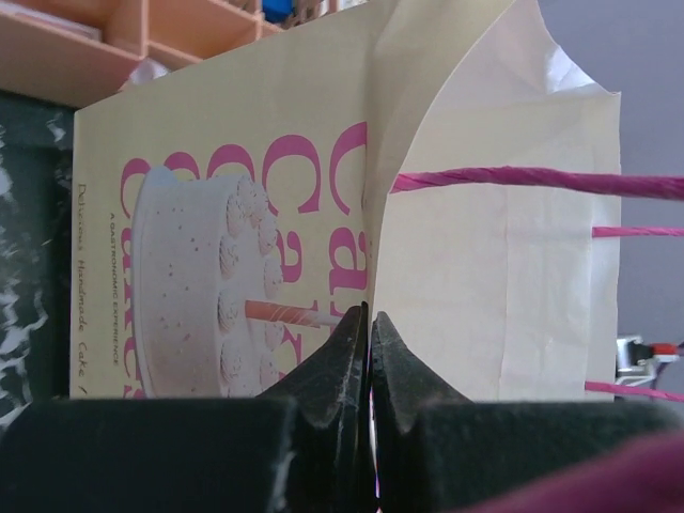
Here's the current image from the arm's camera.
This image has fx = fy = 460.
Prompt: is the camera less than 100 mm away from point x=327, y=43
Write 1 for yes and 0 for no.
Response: 0

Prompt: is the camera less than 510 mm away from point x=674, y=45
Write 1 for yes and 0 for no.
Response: 0

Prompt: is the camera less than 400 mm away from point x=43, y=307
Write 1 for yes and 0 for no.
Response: 1

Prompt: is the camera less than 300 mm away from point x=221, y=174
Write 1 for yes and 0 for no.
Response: 1

